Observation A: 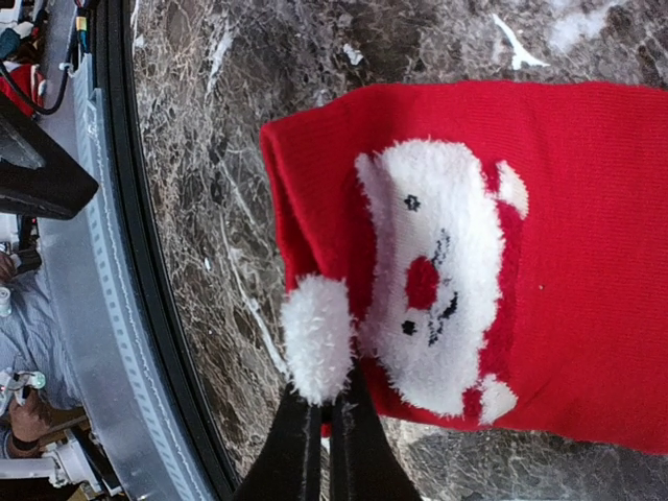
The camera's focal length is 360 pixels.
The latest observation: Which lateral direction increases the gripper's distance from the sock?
left
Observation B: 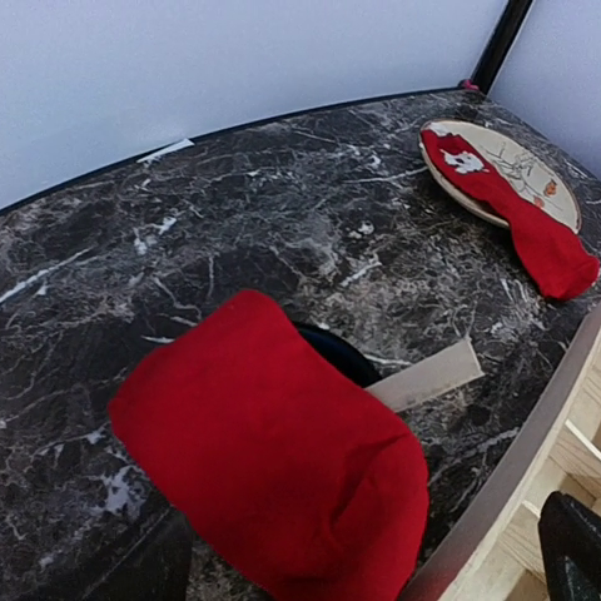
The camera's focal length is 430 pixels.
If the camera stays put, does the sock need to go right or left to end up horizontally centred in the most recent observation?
left
